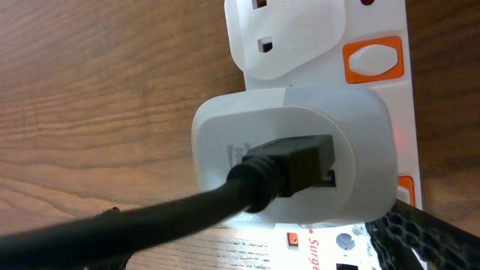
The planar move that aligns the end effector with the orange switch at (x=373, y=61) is 5 cm right and 6 cm up.
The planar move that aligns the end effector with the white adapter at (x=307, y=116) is 2 cm right and 5 cm up.
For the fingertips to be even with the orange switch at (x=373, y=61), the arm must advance 2 cm.
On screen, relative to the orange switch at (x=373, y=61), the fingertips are lower.
